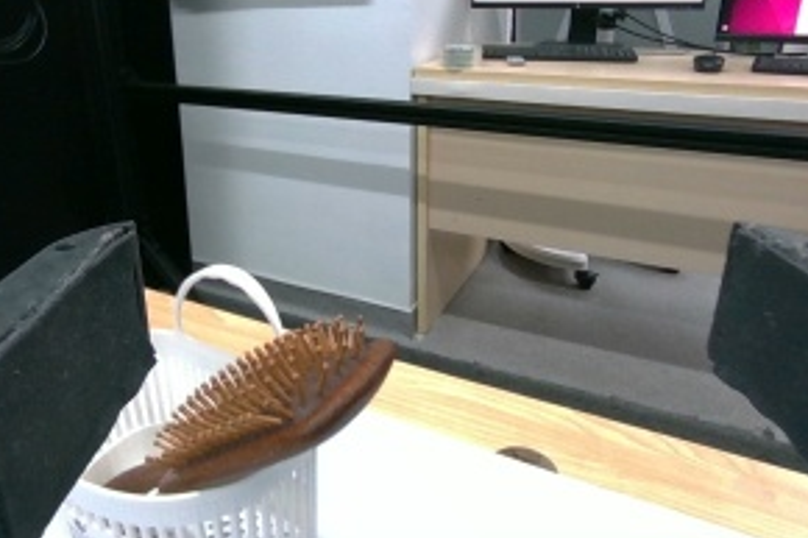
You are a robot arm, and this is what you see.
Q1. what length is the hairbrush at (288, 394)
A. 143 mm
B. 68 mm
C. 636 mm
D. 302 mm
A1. A

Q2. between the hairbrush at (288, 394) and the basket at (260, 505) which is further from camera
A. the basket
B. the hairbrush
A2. A

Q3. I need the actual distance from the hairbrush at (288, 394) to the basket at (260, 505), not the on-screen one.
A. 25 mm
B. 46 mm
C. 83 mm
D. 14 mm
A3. C

